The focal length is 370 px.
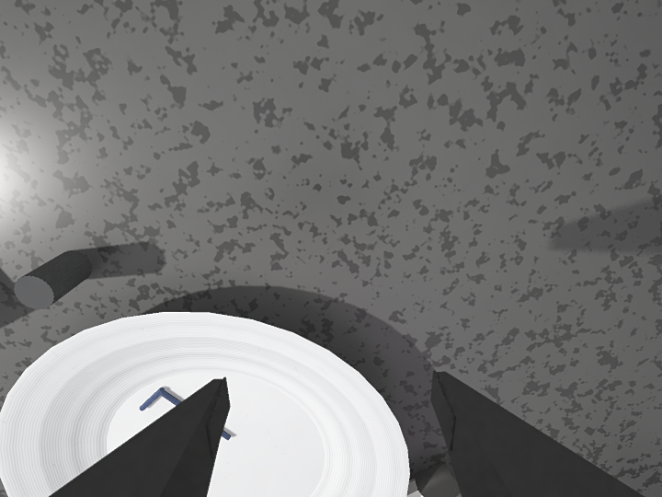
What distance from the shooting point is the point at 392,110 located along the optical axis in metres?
0.173

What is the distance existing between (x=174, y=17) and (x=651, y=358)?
317 mm

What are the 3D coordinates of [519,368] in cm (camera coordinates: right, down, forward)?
(11.5, 7.3, 22.8)

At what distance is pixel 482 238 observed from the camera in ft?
0.646

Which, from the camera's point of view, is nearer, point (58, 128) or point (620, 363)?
point (58, 128)

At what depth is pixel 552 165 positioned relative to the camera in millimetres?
183

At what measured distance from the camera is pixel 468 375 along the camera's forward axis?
9.04 inches

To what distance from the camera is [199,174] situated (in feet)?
0.595

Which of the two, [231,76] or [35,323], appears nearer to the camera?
[231,76]

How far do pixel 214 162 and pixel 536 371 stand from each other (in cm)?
22.2

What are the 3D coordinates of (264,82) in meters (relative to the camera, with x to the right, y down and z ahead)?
(-0.030, -0.074, 0.167)

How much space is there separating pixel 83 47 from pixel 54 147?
48 millimetres

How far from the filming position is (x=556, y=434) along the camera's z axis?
0.249 meters

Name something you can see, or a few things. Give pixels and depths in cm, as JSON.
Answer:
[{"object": "plate", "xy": [271, 421], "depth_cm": 23.4}, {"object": "hex key", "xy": [172, 400], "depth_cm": 22.3}, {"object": "plug", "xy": [434, 481], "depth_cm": 24.4}, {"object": "cap", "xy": [52, 280], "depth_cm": 17.1}]

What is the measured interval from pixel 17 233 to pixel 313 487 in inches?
9.30

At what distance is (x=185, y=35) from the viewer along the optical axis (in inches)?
6.29

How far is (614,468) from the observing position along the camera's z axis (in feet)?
0.859

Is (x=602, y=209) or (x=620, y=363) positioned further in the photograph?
(x=620, y=363)
